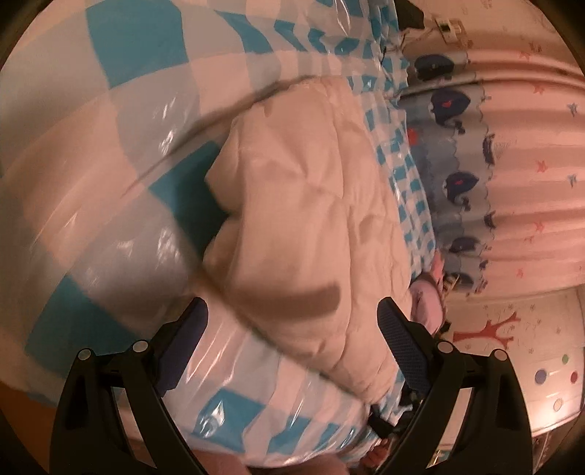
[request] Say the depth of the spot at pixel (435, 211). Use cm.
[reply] 112.1 cm.
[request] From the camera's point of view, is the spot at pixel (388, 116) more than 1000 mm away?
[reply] No.
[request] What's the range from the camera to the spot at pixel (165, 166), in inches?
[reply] 3.2 in.
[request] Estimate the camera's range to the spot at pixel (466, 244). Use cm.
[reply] 112.8 cm.
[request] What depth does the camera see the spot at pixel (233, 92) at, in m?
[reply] 0.105 m.
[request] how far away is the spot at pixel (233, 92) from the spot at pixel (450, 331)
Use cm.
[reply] 218.2 cm.
